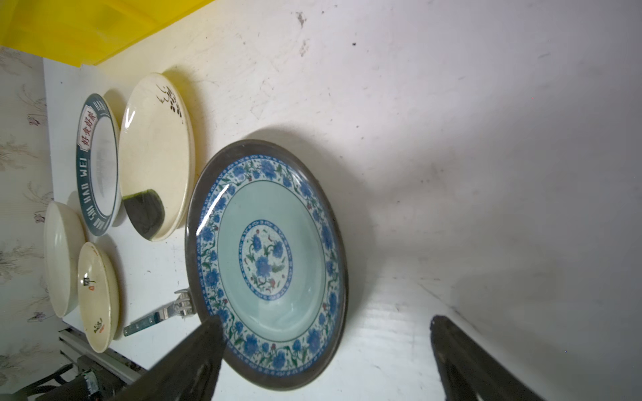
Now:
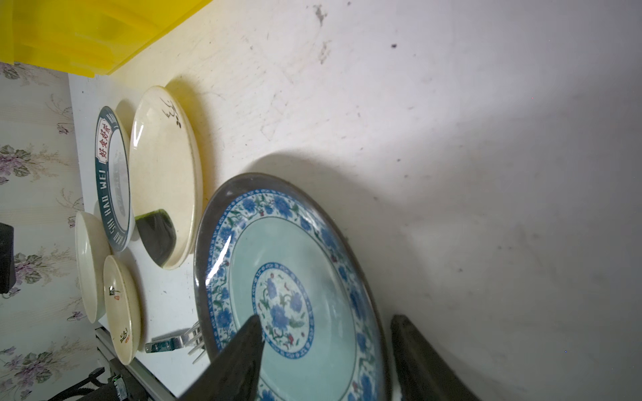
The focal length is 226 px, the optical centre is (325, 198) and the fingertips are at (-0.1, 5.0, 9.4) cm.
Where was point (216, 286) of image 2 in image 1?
[205, 249]
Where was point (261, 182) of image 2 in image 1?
[251, 149]
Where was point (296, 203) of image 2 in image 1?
[280, 164]
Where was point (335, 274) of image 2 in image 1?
[310, 219]
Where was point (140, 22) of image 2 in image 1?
[140, 16]
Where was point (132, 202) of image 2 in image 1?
[120, 183]
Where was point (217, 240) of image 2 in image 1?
[208, 207]
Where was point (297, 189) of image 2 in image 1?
[282, 149]
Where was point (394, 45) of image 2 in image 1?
[354, 44]
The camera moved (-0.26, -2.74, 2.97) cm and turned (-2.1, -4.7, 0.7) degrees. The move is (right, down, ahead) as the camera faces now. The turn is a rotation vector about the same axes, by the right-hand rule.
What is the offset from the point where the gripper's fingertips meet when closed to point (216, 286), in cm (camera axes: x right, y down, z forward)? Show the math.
Same point in image 1: (205, 249)
Lens distortion: small
Without the rotation = (205, 249) rotated by (2.1, 4.7, -0.7) degrees = (229, 240)
Shift in y = 240 - 286 = -46 px
Pixels from centre = 240 - 198 = 42 px
Depth = (focal length * move down - pixels from centre * move ahead) / shift = (226 * (-2.74) - 42 * 2.97) / (-46) = (-619.24 - 124.74) / (-46) = -743.98 / (-46) = 16.2 cm
Right of the camera ~ -7.8 cm
Down from the camera ~ 5.9 cm
Offset = (right, down, depth) - fingertips = (-7.8, 5.9, 16.2) - (-0.1, 5.0, 9.4) = (-7.7, 0.9, 6.8) cm
Would the fingertips close on that exact spot? no
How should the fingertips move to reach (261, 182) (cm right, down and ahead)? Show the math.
Same point in image 1: (251, 149)
Lens distortion: small
Without the rotation = (251, 149) rotated by (2.1, 4.7, -0.7) degrees = (270, 142)
Shift in y = 142 - 182 = -40 px
Pixels from centre = 142 - 198 = -56 px
Depth = (focal length * move down - pixels from centre * move ahead) / shift = (226 * (-2.74) - (-56) * 2.97) / (-40) = (-619.24 - (-166.32)) / (-40) = -452.92 / (-40) = 11.3 cm
Right of the camera = (x - centre x) * depth / focal length = (261 - 325) * 11.3 / 226 = -3.2 cm
Down from the camera = (y - centre y) * depth / focal length = (182 - 198) * 11.3 / 226 = -0.8 cm
Offset = (right, down, depth) - fingertips = (-3.2, -0.8, 11.3) - (-0.1, 5.0, 9.4) = (-3.1, -5.8, 1.9) cm
Would the fingertips close on that exact spot? no
